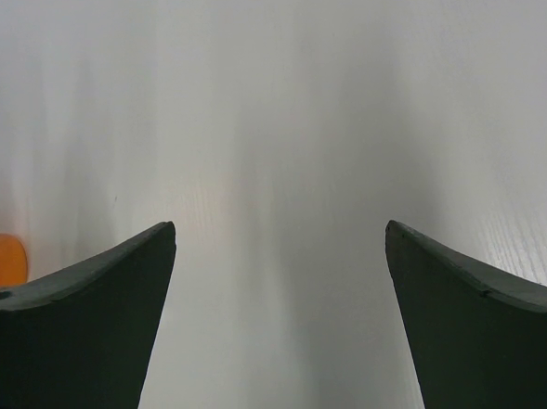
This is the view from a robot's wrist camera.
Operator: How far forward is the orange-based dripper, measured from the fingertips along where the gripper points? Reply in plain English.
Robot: Roughly 8.5 centimetres.
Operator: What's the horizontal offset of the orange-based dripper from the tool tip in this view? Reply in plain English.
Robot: Should be 27.4 centimetres to the left.
